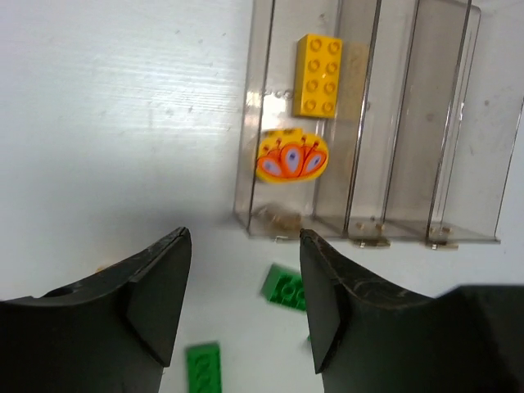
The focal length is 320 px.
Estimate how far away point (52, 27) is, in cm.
23.1
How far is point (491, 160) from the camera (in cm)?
30.0
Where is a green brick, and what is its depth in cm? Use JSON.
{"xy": [202, 358], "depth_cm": 29.7}
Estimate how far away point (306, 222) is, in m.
0.273
